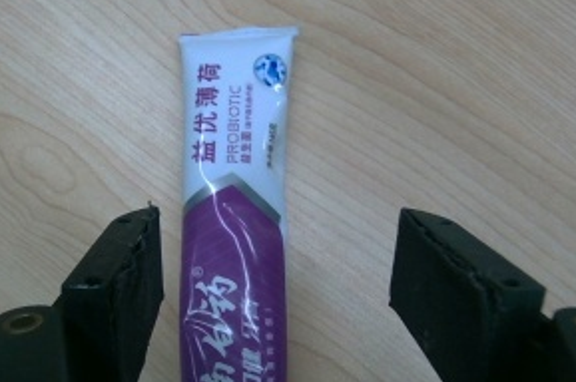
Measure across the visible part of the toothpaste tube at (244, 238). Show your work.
Physical size: about 3.4 cm
Edges: (184, 238), (284, 238)
Size in pixels = 284 - 184 = 100 px
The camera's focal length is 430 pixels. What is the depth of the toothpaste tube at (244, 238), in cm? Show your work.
Depth = focal length * physical size / size in pixels = 430 * 3.4 / 100 = 14.6 cm
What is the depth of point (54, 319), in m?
0.07
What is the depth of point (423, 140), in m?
0.17
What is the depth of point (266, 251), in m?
0.14
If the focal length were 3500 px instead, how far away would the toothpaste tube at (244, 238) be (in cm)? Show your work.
Depth = focal length * physical size / size in pixels = 3500 * 3.4 / 100 = 119.0 cm
